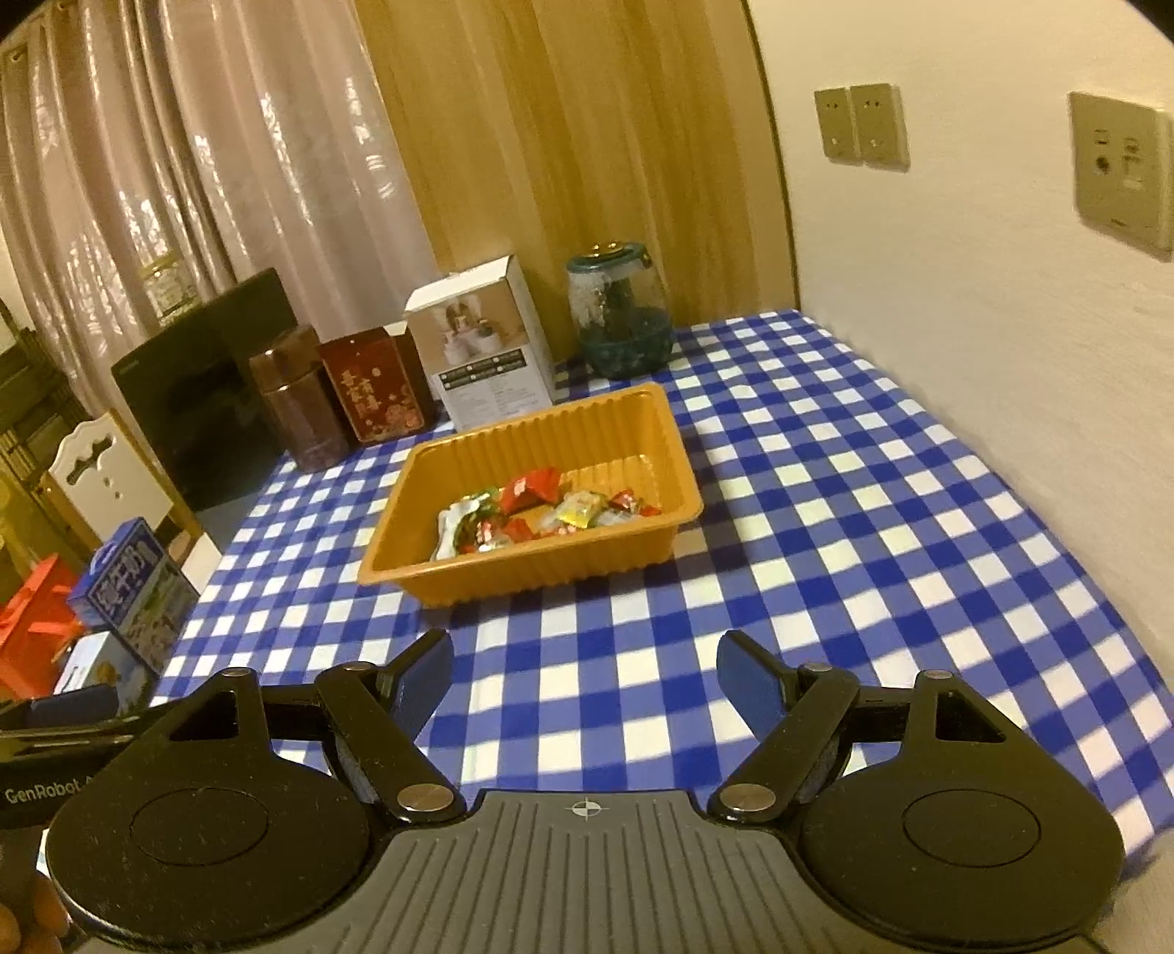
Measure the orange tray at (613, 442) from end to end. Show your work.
True size: about 27.4 cm
Edge pixels: (368, 547), (689, 463)
Size in the image = sqrt((689 - 368)^2 + (547 - 463)^2) = 332 px
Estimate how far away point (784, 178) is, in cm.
65.1
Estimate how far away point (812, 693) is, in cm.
8.1
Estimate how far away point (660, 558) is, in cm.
42.5
